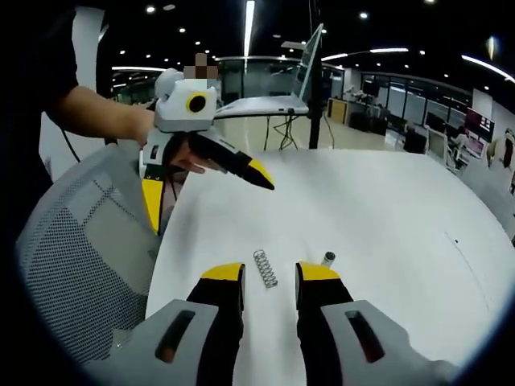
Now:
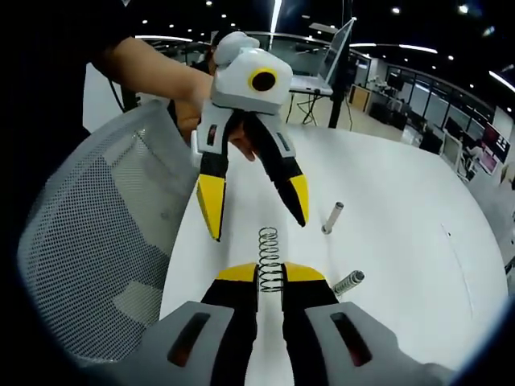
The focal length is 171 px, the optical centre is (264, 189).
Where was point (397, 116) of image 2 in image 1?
[377, 122]
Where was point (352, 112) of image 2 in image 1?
[332, 126]
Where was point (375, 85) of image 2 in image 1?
[351, 95]
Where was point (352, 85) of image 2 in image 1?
[328, 99]
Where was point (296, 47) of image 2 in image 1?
[270, 68]
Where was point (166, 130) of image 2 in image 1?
[127, 175]
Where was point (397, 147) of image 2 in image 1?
[382, 156]
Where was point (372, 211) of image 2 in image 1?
[367, 239]
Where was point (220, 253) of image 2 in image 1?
hidden
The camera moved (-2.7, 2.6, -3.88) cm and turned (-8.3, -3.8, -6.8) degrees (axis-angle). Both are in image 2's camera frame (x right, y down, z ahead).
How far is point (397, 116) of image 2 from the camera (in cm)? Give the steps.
Match in image 1: (377, 122)
Lens distortion: too large to triangulate
Estimated depth ≈ 347.9 cm
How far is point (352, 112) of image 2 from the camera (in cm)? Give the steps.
Match in image 1: (332, 126)
Lens distortion: too large to triangulate
Estimated depth ≈ 393.6 cm
